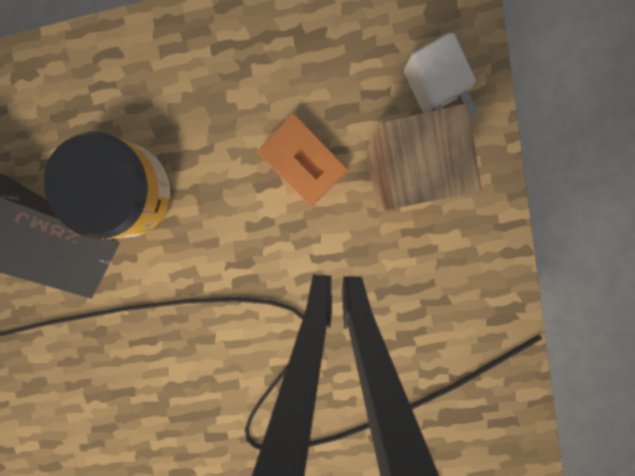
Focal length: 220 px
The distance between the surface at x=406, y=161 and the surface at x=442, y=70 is 0.091 m.
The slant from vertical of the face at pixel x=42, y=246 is 68°.
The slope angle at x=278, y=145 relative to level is 0°.
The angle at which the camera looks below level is 85°.
